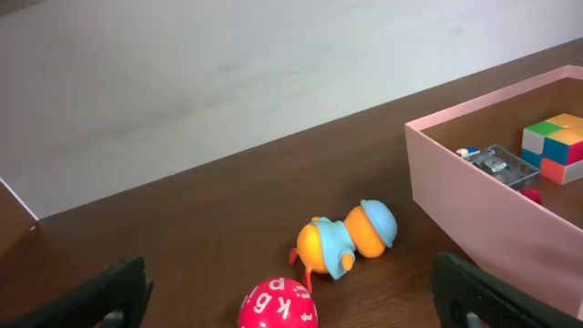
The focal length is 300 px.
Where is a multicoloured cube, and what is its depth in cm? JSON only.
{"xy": [553, 137], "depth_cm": 29.8}
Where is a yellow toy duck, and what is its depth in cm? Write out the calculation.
Pixel: (329, 240)
Edge pixels: (302, 261), (390, 212)
Apparent size = sqrt((390 - 302)^2 + (261 - 212)^2) = 101 px
Real size ≈ 10.0 cm
Depth = focal length * real size / apparent size = 300 * 10.0 / 101 = 29.7 cm
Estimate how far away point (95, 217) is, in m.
0.572
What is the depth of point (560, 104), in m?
0.325
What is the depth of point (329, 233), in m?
0.292
